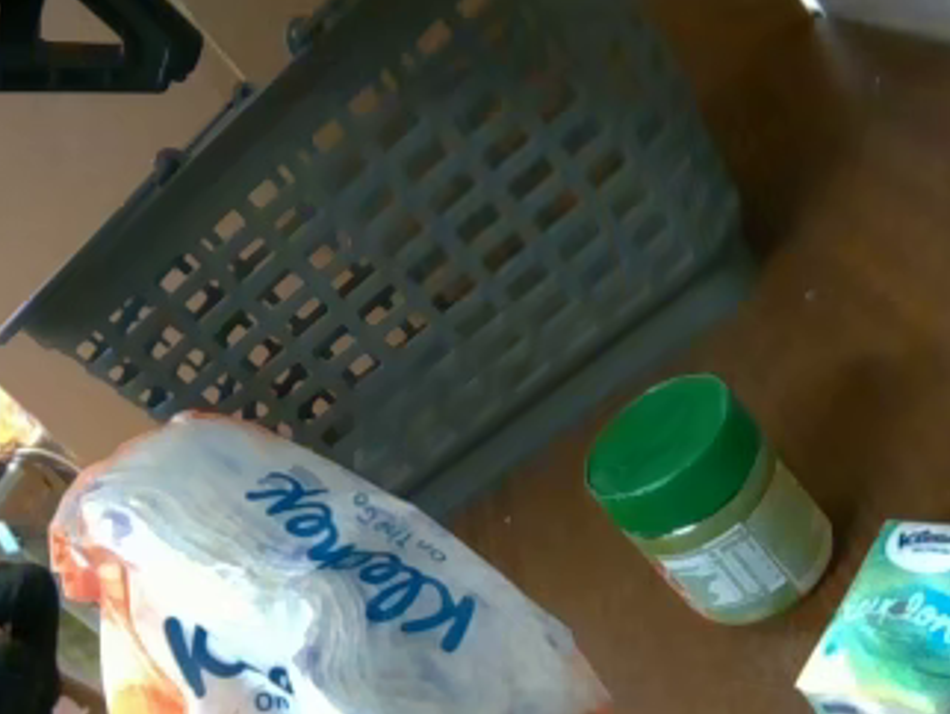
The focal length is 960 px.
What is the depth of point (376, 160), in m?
0.514
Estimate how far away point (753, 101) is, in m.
0.794
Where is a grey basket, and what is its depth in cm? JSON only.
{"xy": [429, 243], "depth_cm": 54.2}
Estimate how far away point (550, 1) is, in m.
0.482
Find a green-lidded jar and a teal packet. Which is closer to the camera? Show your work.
Green-lidded jar: pixel (697, 494), depth ≈ 35.0 cm
Teal packet: pixel (927, 644), depth ≈ 29.0 cm
Comparison: 29.0 < 35.0
Answer: teal packet
